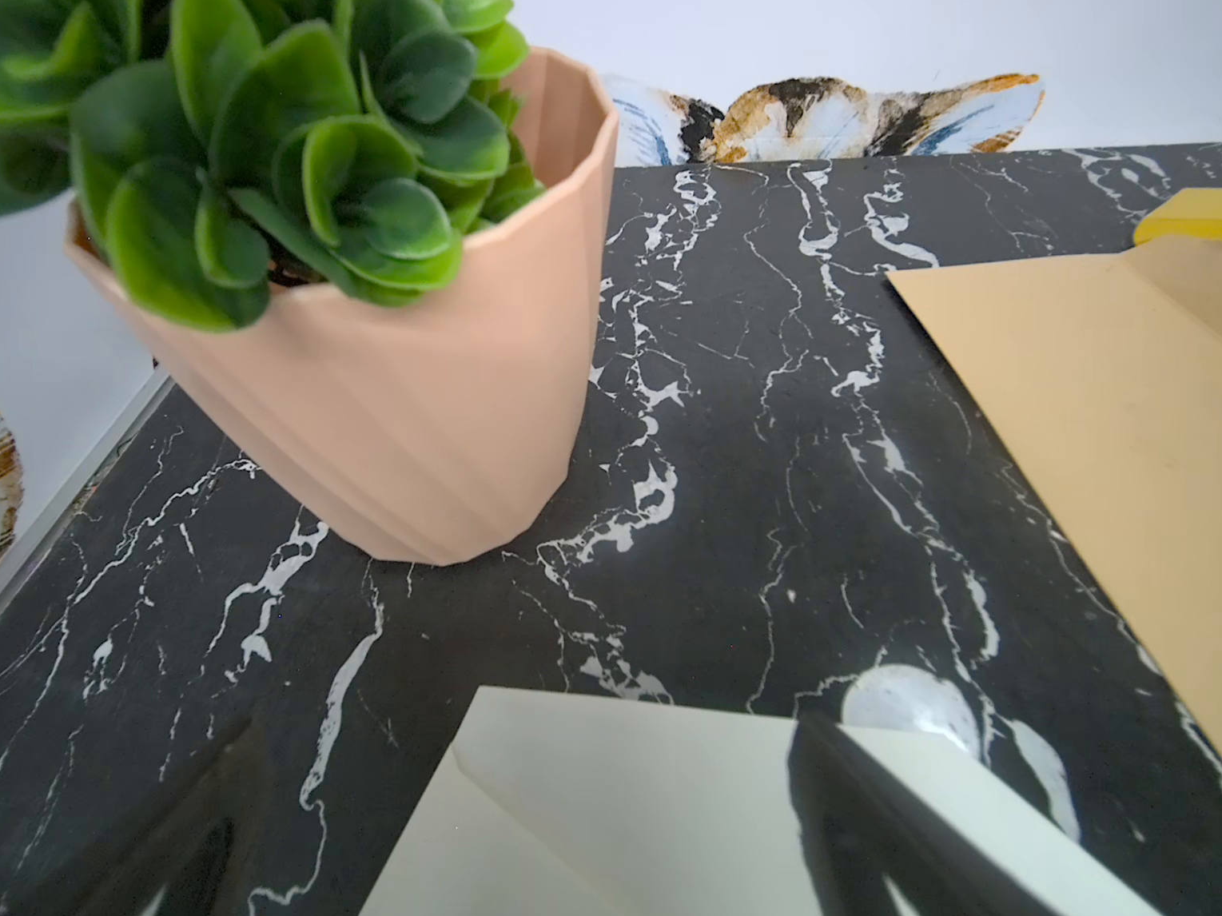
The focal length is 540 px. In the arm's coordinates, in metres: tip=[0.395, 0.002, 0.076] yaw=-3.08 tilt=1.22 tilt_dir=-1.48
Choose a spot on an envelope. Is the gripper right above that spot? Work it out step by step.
Envelope: at (603, 814)
Going straight down, the gripper lands at: (553, 819)
Gap right in the image: about 0.013 m
Gap up in the image: about 0.001 m
Image right, in the arm's axes = (cos(yaw), sin(yaw)) = (cos(-3.08), sin(-3.08)) = (-0.998, -0.062)
Image up, in the arm's axes = (-sin(yaw), cos(yaw)) = (0.062, -0.998)
Move = gap right * image right + gap up * image up = 0.013 * (-0.998, -0.062) + 0.001 * (0.062, -0.998) = (-0.013, -0.002) m
New position = tip + move = (0.395, 0.002) + (-0.013, -0.002) = (0.382, 0.000) m
Distance to move = sqrt((-0.013)^2 + (-0.002)^2) = 0.013 m
Lined up (within 0.02 m)? 0.013 < 0.02, so yes
